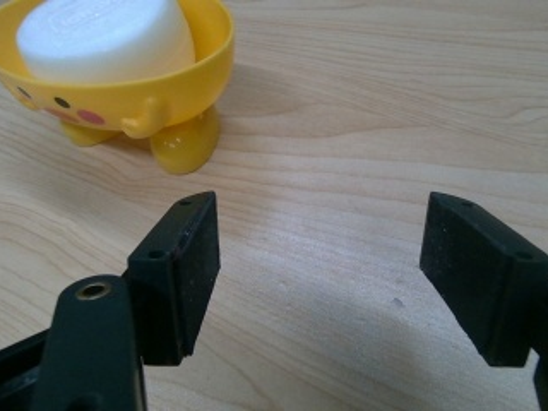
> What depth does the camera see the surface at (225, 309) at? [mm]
136 mm
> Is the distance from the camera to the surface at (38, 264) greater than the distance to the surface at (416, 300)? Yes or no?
yes
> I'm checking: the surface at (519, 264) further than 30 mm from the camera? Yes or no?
yes
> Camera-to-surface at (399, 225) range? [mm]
144 mm
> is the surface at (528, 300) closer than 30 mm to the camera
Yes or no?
no
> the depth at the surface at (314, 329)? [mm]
127 mm
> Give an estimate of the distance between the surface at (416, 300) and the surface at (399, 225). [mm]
31 mm
